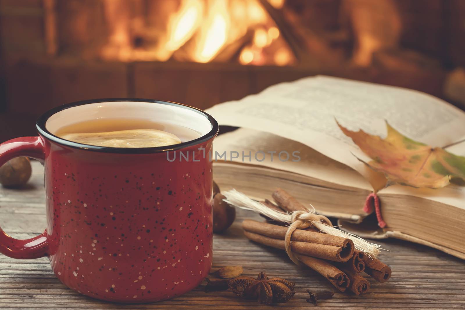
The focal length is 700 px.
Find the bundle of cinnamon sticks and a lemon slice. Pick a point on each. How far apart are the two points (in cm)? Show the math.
Bundle of cinnamon sticks: at (319, 248), depth ~ 35.0 cm
Lemon slice: at (125, 138), depth ~ 33.8 cm
Gap in the image plane ~ 10.9 cm
Depth gap = 35.0 - 33.8 = 1.2 cm
Distance = sqrt(gap in the image plane**2 + depth gap**2) = sqrt(10.9**2 + 1.2**2) = 11.0 cm
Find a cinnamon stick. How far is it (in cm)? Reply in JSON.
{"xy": [308, 238], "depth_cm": 36.0}
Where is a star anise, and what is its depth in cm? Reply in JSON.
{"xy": [262, 288], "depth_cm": 33.4}
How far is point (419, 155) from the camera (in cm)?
42.5
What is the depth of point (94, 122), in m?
0.35
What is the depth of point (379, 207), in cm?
40.4
